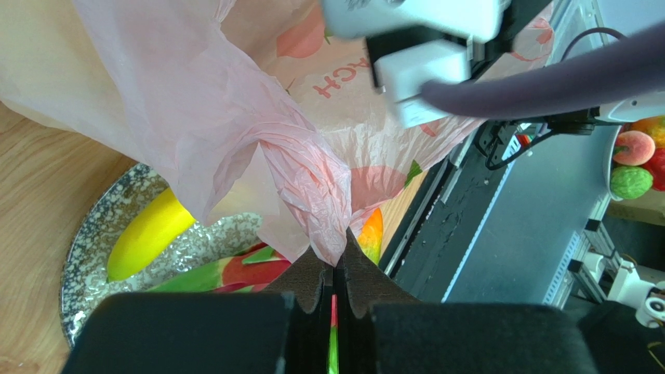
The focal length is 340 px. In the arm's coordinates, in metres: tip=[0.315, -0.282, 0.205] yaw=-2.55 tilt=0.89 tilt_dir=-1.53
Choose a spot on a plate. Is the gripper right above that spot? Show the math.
Plate: pixel (211, 243)
Where the gripper would land: (225, 183)
Offset right in the image: about -0.016 m
Offset up in the image: about -0.053 m
Image right, in the arm's axes = (cos(yaw), sin(yaw)) = (cos(-2.55), sin(-2.55)) = (-0.830, -0.558)
Image up, in the arm's axes = (-sin(yaw), cos(yaw)) = (0.558, -0.830)
Move = offset right * image right + offset up * image up = -0.016 * (-0.830, -0.558) + (-0.053) * (0.558, -0.830) = (-0.016, 0.053) m
Target = tip + move = (0.315, -0.282) + (-0.016, 0.053) = (0.299, -0.229) m
Distance to move = sqrt((-0.016)^2 + 0.053^2) = 0.055 m
Lined up (within 0.02 m)? 0.055 >= 0.02, so no
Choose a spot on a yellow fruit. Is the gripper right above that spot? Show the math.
Yellow fruit: pixel (162, 221)
Where the gripper would land: (225, 183)
Offset right in the image: about -0.057 m
Offset up in the image: about -0.020 m
Image right, in the arm's axes = (cos(yaw), sin(yaw)) = (cos(-2.55), sin(-2.55)) = (-0.830, -0.558)
Image up, in the arm's axes = (-sin(yaw), cos(yaw)) = (0.558, -0.830)
Move = offset right * image right + offset up * image up = -0.057 * (-0.830, -0.558) + (-0.020) * (0.558, -0.830) = (0.036, 0.048) m
Target = tip + move = (0.315, -0.282) + (0.036, 0.048) = (0.351, -0.234) m
Distance to move = sqrt(0.036^2 + 0.048^2) = 0.060 m
Lined up (within 0.02 m)? 0.060 >= 0.02, so no
